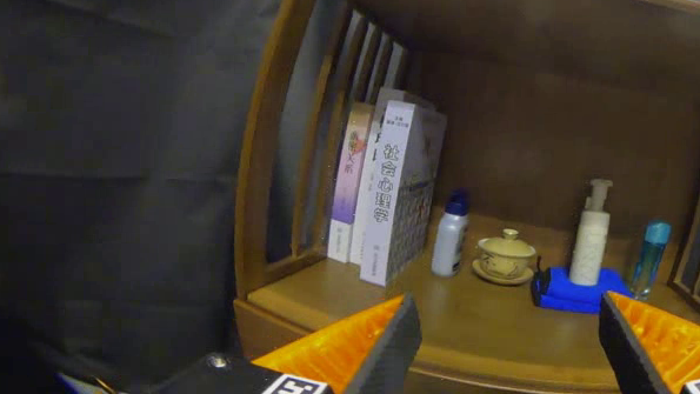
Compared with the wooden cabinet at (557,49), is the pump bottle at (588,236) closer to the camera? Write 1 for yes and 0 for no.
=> 0
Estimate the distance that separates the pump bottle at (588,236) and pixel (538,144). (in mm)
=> approx. 190 millimeters
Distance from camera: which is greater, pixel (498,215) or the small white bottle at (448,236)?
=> pixel (498,215)
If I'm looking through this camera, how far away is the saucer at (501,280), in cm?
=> approx. 48.3 centimeters
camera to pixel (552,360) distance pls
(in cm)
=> approx. 30.6 centimeters
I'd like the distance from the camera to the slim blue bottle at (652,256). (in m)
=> approx. 0.404 meters
